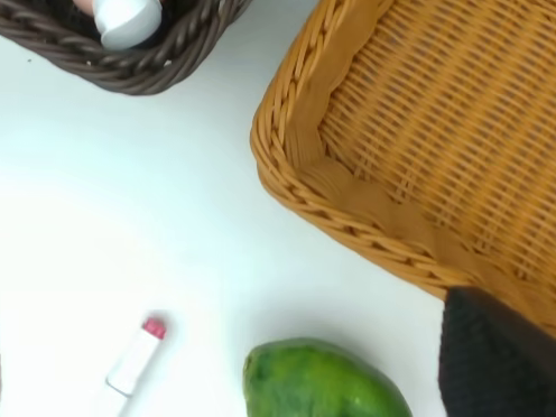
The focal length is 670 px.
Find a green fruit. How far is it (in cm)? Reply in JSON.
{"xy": [324, 385], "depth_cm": 29.8}
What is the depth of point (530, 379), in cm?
9.0
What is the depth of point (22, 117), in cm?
36.4
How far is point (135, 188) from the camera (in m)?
0.361
